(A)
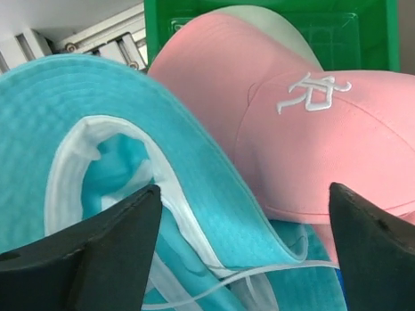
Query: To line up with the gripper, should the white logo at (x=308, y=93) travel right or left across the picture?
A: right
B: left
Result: B
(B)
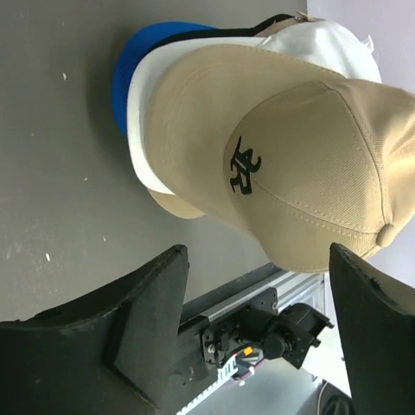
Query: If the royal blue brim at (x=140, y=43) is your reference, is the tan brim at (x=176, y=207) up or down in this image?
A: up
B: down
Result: B
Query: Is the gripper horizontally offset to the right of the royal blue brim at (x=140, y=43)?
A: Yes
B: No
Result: A
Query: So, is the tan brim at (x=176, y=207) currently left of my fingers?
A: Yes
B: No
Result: A
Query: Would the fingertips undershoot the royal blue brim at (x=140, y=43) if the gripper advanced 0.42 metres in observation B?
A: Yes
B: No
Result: B
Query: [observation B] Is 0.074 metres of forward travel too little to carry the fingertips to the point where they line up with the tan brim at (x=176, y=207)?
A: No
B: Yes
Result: B
